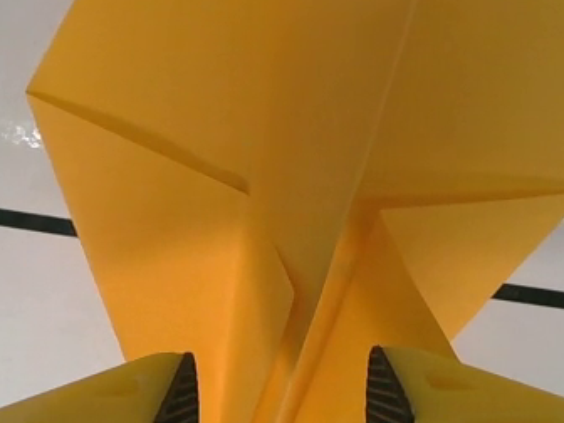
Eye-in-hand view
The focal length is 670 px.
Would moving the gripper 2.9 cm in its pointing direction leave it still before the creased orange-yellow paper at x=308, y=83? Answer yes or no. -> yes
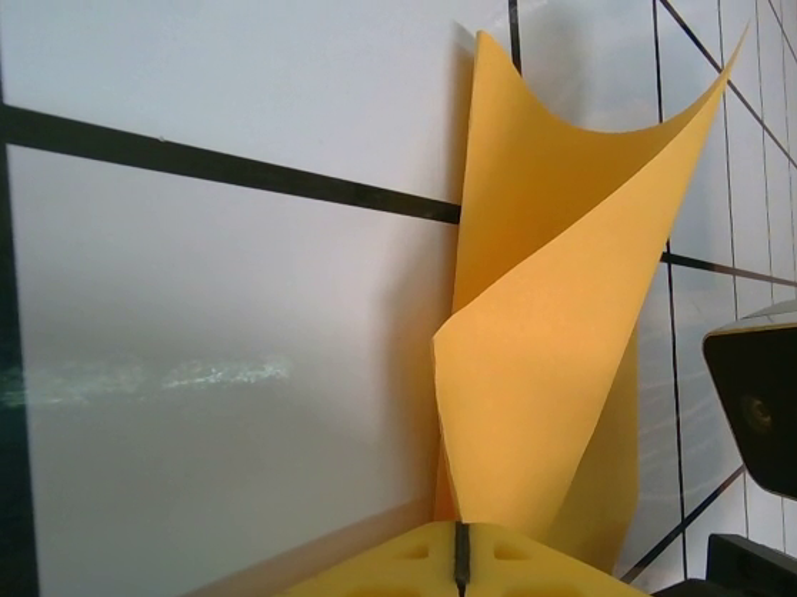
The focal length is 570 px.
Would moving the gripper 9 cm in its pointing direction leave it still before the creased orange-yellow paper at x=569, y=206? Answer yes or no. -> no
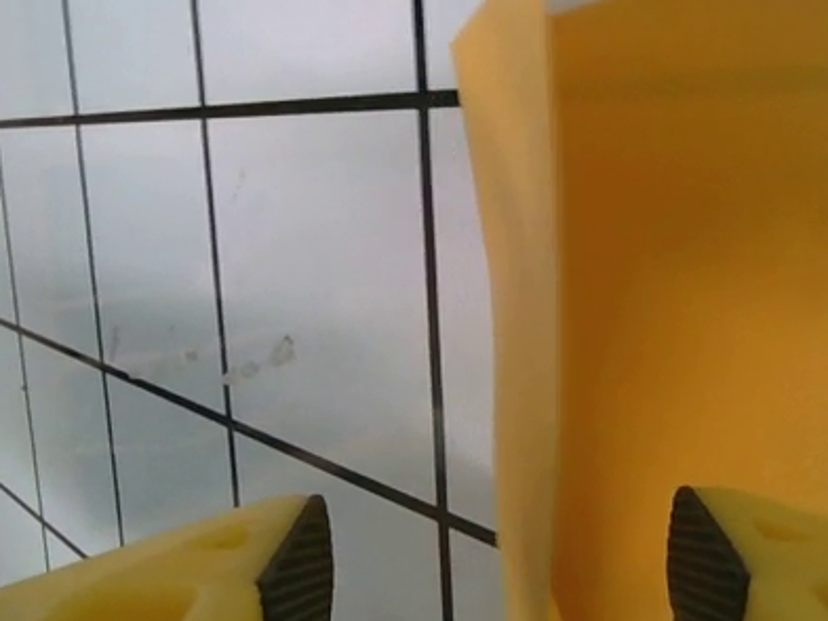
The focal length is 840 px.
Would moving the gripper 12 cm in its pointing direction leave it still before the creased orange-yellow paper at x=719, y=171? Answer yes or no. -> no
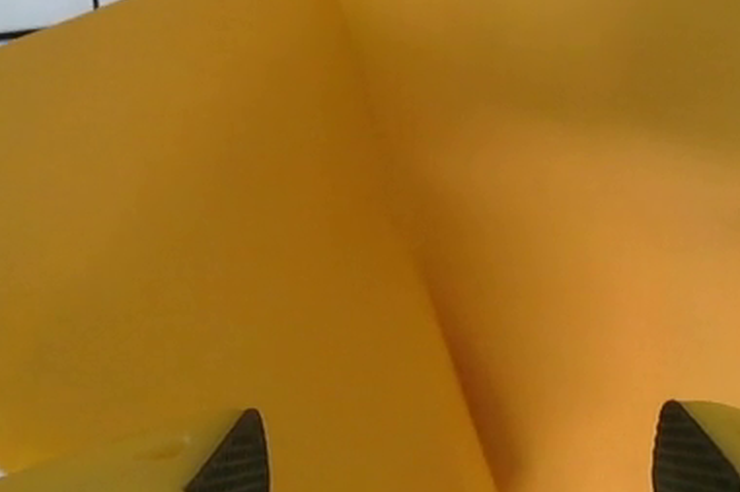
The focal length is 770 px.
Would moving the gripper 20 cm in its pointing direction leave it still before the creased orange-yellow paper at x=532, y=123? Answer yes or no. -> no
